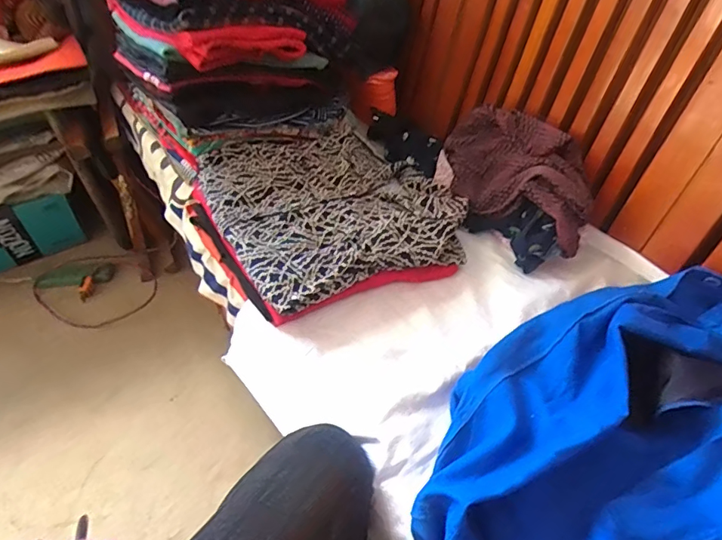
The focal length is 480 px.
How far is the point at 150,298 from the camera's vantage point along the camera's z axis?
3.581 feet

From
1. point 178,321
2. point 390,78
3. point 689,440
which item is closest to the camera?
point 689,440

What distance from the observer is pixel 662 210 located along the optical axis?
648mm

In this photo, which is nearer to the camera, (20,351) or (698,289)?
(698,289)

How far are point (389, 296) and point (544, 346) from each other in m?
0.20

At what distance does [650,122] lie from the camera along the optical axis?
64.4 centimetres

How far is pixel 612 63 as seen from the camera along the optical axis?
670mm

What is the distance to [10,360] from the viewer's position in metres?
0.99

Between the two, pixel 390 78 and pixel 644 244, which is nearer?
pixel 644 244

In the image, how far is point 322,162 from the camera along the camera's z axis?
0.78 m

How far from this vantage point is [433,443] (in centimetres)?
50.4

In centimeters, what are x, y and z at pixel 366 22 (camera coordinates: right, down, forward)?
(1.1, -47.5, 92.7)

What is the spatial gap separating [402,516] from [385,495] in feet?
0.08

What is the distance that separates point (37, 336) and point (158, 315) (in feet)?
0.82

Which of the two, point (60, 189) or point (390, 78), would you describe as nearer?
point (390, 78)

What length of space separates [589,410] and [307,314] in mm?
326

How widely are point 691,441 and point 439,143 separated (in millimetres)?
579

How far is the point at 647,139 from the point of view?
65.0 centimetres

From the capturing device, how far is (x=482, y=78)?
847mm

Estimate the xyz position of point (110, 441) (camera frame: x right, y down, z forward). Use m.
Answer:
(-0.455, 0.312, 0.881)

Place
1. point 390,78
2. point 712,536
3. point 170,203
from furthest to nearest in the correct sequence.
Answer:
point 390,78 → point 170,203 → point 712,536

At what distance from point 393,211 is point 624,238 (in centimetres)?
33.5

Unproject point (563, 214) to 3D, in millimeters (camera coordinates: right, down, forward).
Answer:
(272, -74, 650)
